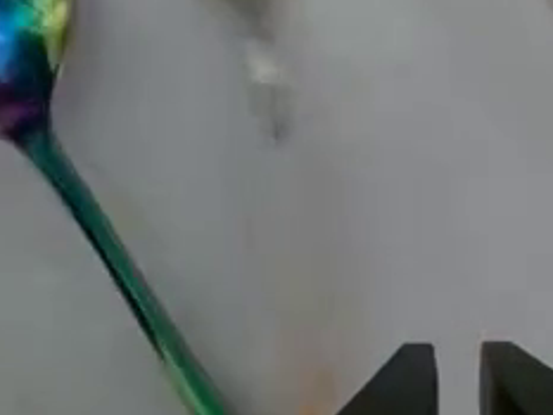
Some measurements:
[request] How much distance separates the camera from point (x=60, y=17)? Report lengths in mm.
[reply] I'd say 121 mm.
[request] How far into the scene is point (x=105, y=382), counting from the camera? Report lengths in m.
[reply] Close to 0.143 m.
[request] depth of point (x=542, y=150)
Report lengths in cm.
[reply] Around 14.3 cm.
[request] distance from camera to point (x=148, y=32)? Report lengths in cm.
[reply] 13.4 cm.
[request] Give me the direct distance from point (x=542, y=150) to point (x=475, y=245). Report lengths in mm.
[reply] ~22 mm
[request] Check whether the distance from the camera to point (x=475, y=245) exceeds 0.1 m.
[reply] Yes.
